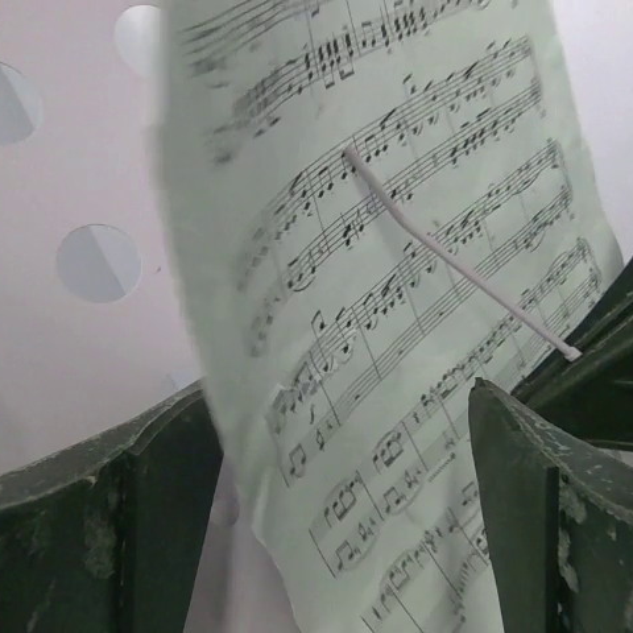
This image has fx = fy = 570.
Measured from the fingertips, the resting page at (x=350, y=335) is 2.7cm away.
